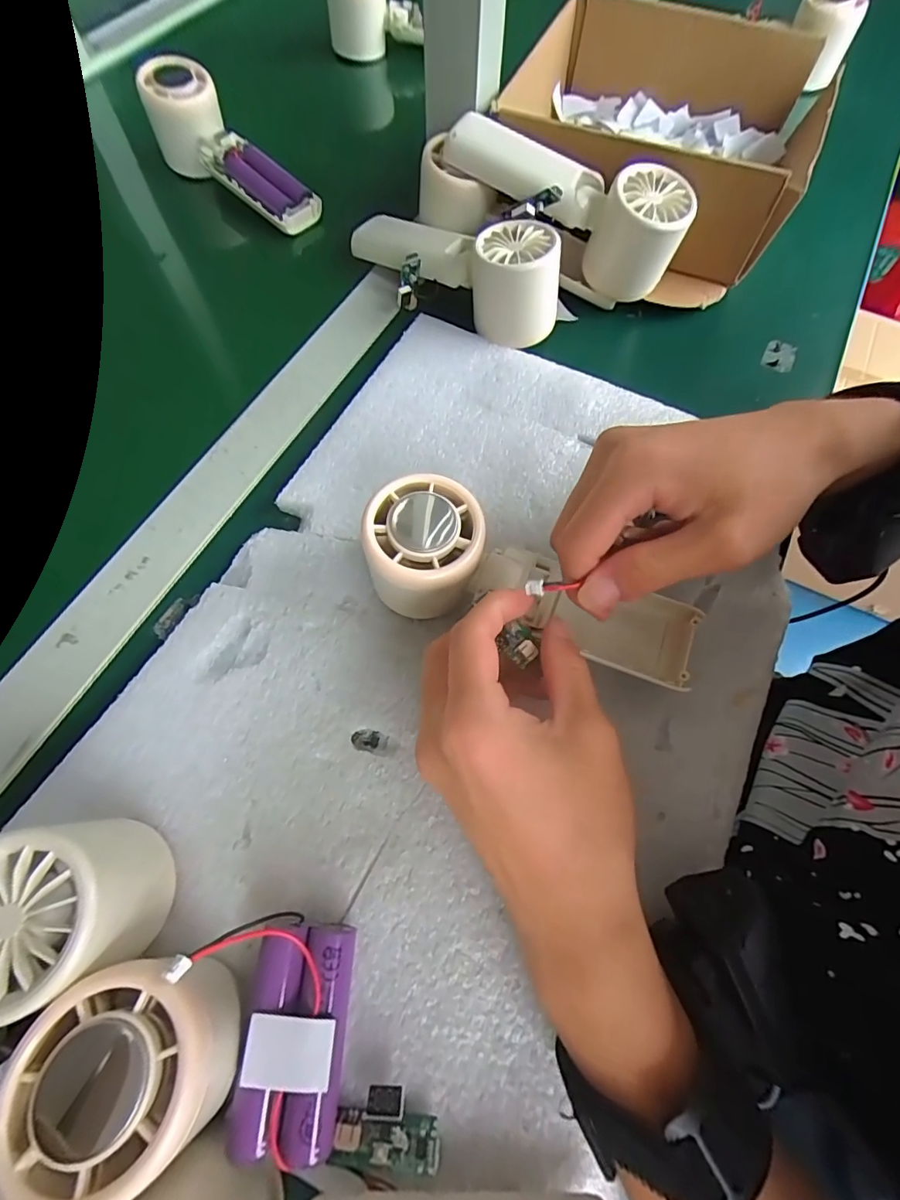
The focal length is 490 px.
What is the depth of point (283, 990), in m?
0.17
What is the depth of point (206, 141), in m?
0.38
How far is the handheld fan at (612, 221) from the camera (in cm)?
33.9
